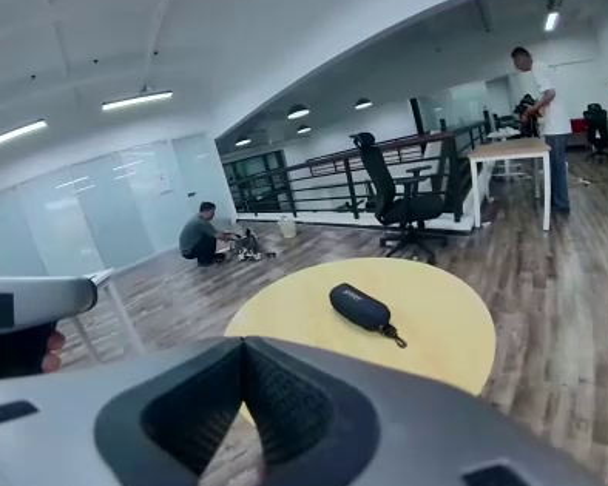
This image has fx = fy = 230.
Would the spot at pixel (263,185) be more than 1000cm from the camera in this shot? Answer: No
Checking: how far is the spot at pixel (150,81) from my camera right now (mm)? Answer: Around 3257mm.
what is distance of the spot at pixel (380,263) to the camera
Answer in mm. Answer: The camera is 737mm from the spot at pixel (380,263).
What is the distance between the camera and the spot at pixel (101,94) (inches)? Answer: The camera is 112.1in from the spot at pixel (101,94).
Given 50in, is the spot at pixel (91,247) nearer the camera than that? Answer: No
